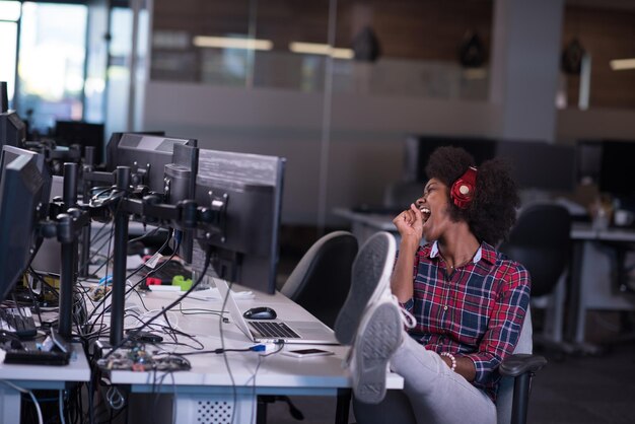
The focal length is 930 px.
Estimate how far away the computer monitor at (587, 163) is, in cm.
736.3
